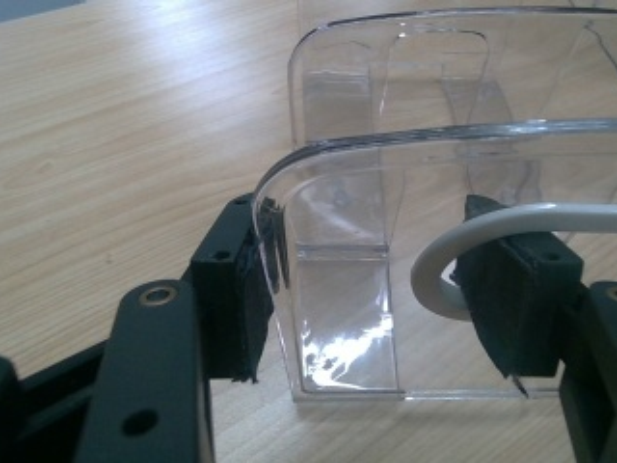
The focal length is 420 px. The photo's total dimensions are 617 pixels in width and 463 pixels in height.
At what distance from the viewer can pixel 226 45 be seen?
13.64 inches

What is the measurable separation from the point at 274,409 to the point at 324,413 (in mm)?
22

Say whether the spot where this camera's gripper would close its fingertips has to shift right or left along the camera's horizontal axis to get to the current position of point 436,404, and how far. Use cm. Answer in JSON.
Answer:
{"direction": "right", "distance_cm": 3.7}

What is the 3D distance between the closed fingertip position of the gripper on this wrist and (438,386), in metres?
0.10

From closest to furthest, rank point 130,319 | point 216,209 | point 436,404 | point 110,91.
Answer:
point 130,319 < point 436,404 < point 216,209 < point 110,91

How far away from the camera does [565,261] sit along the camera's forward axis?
0.07 m

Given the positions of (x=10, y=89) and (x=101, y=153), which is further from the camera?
(x=10, y=89)

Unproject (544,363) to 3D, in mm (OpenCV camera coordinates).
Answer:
(47, 26, 80)

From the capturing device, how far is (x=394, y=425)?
6.82 inches

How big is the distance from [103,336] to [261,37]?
263 mm

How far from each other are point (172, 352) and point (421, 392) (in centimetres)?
14.6

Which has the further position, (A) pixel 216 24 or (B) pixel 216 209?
(A) pixel 216 24

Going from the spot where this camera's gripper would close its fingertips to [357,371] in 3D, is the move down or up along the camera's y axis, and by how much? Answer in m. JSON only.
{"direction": "down", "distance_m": 0.061}

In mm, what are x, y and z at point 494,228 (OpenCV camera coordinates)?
(40, -1, 86)

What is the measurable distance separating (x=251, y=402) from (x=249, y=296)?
0.12m

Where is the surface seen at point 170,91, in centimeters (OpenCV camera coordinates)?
(-10.0, -10.2, 31.2)

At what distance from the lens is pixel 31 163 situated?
0.904 feet

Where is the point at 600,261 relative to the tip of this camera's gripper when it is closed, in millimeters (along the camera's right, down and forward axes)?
(138, 14, 101)

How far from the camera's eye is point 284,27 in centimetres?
36.0

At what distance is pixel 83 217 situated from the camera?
24.7 cm

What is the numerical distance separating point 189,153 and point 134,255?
78 mm

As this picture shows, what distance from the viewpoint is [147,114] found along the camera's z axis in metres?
0.30

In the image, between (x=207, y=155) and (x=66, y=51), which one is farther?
(x=66, y=51)

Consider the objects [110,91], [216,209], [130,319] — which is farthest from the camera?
[110,91]

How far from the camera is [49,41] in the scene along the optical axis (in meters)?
0.36

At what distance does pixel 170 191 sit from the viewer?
256 millimetres

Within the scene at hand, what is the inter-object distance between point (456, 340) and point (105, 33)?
0.37 meters
